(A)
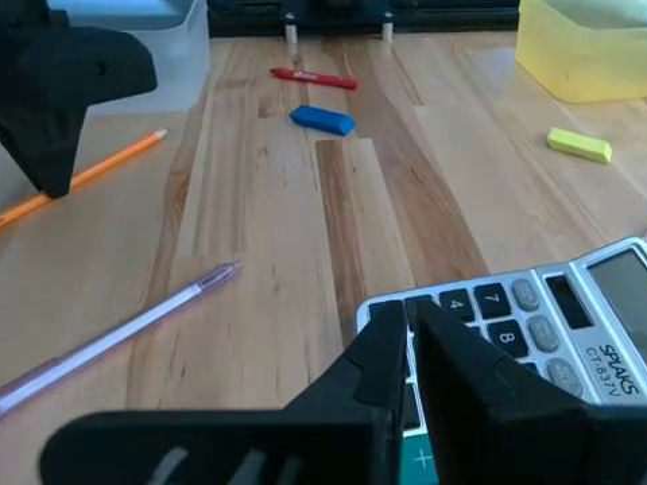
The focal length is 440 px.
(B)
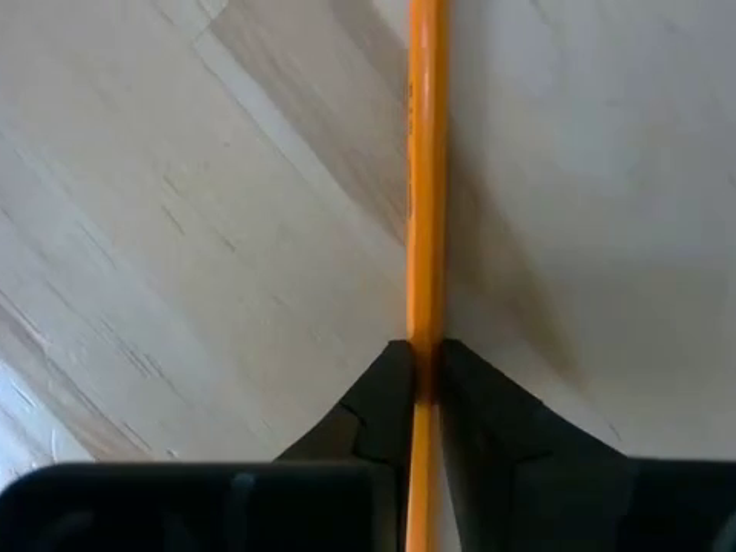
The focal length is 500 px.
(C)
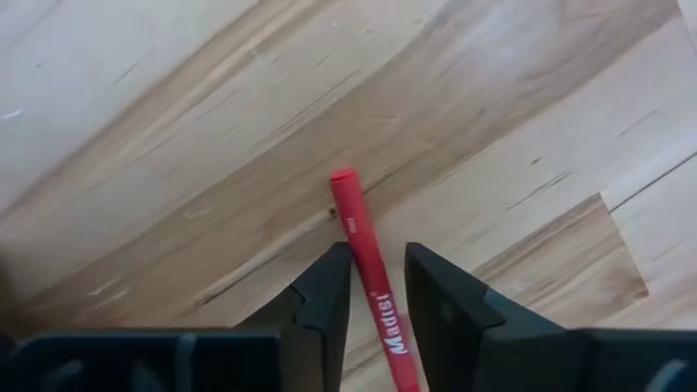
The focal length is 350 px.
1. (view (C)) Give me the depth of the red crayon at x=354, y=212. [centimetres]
Approximately 9.5 centimeters
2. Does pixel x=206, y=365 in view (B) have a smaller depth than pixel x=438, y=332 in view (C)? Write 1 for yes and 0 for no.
0
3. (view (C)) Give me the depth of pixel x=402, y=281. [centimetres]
Approximately 10.5 centimeters
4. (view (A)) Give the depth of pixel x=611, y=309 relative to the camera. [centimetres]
Approximately 18.0 centimeters
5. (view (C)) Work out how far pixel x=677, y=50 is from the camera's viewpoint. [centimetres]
Approximately 9.3 centimeters
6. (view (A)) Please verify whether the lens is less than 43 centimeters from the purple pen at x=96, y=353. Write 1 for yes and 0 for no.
1
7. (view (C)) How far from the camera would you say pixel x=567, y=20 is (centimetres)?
Approximately 8.9 centimeters
